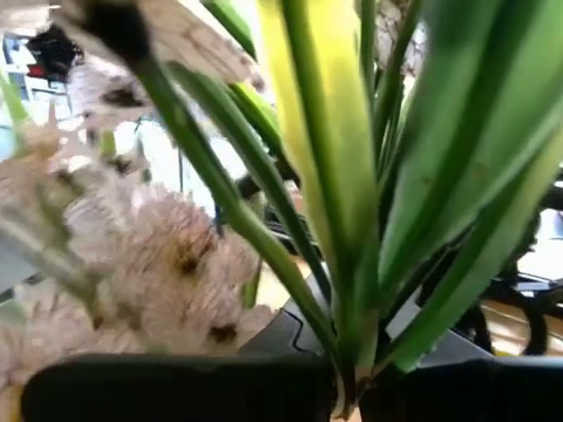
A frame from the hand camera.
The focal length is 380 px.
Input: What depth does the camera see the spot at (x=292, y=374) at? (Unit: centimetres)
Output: I'd say 3.6 centimetres.
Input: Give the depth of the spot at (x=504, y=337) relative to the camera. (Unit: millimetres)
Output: About 461 millimetres.
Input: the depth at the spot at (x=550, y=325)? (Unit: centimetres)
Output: 47.9 centimetres, roughly.
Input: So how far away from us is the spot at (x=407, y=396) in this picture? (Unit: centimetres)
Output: Looks like 5.3 centimetres.
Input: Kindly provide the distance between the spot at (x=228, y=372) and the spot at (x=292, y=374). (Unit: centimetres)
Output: 0.6 centimetres or so.
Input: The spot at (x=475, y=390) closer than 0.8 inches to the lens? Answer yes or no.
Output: No
